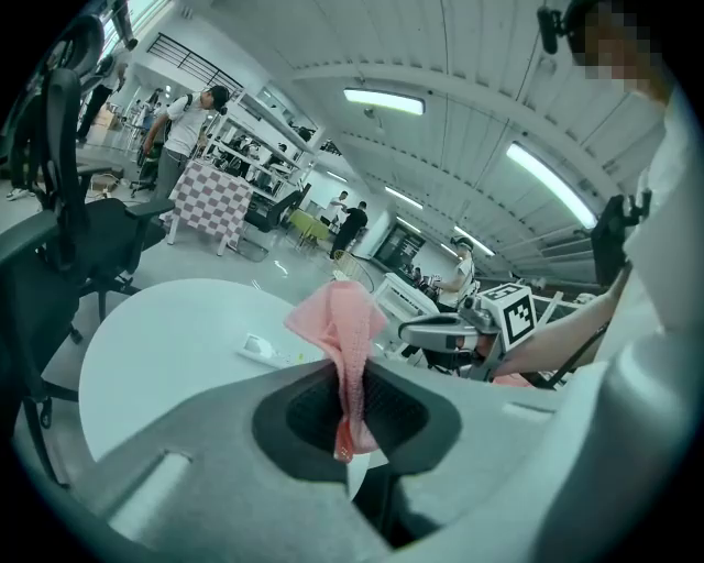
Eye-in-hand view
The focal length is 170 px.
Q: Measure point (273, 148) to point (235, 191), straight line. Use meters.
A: 1.77
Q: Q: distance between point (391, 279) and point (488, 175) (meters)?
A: 2.42
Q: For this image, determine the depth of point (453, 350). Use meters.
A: 0.18
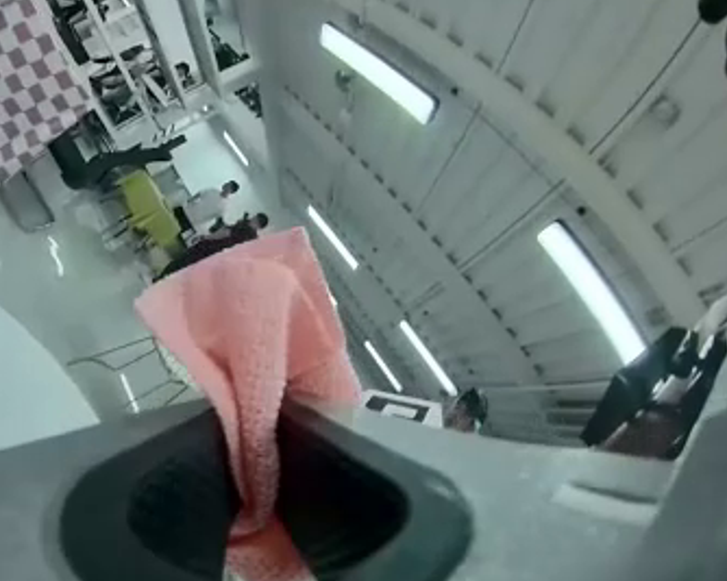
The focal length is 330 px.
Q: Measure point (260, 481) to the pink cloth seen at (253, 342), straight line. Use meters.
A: 0.04
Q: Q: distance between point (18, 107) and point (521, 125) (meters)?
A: 2.64
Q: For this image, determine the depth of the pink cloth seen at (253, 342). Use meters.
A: 0.09
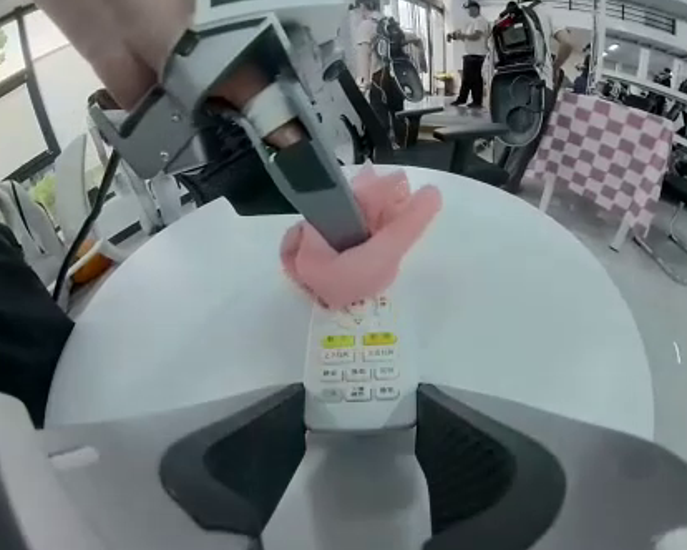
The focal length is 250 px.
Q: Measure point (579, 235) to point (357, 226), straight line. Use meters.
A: 1.72
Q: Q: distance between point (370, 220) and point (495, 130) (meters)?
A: 0.72
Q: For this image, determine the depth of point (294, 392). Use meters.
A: 0.09
